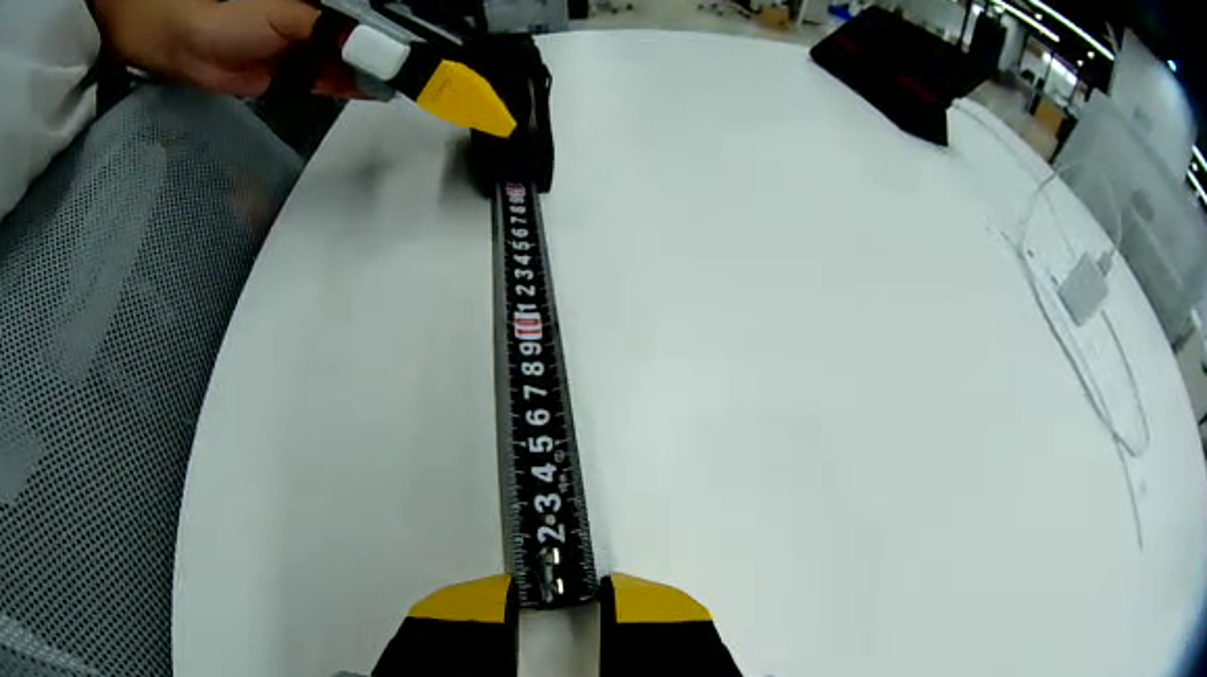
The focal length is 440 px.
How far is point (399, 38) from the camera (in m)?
0.17
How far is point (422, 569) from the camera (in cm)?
13.1
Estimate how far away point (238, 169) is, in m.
0.25
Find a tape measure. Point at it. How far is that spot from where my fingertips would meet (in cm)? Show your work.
Where the fingertips would meet: at (573, 559), depth ≈ 12.5 cm
Tape measure: at (551, 565), depth ≈ 11.5 cm
Ahead = object depth - fingertip depth = 11.5 - 12.5 = -1.0 cm
Right of the fingertips ≈ -0.7 cm
Down from the fingertips ≈ -0.3 cm
Straight-line distance = √(ahead² + right² + down²) = √((-1.0)² + (-0.7)² + (-0.3)²) = 1.3 cm
